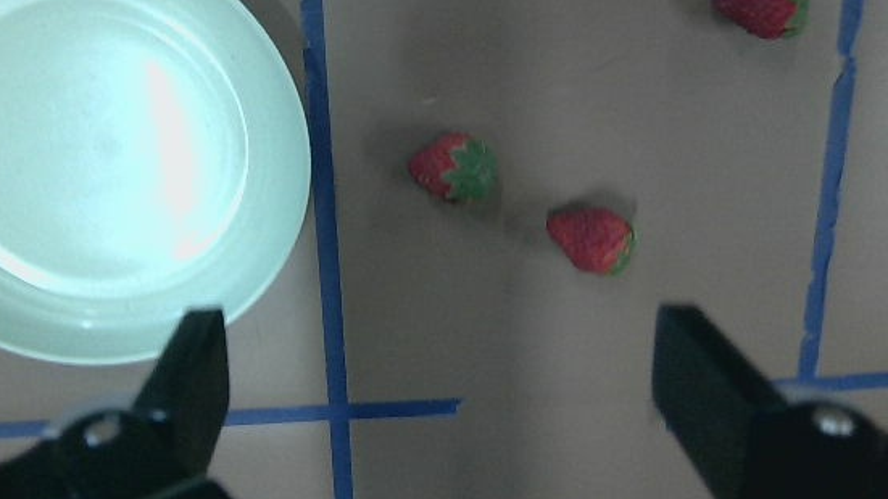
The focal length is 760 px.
### Grasp planning: width of the strawberry at (456, 168)?
approx. 3.3 centimeters

### How far off is the strawberry at (456, 168) from whoever took this picture?
approx. 31.7 centimeters

